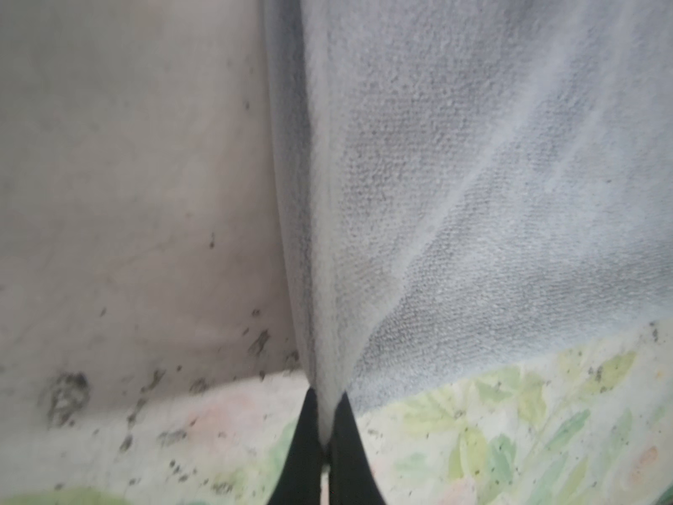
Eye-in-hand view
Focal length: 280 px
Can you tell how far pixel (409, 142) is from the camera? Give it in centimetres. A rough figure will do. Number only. 9
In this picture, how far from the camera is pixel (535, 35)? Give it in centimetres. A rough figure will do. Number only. 9
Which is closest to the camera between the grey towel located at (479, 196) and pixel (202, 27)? pixel (202, 27)
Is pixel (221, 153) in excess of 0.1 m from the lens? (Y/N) N
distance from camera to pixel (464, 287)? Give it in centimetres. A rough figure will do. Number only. 12
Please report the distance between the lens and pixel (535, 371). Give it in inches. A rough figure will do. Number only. 6
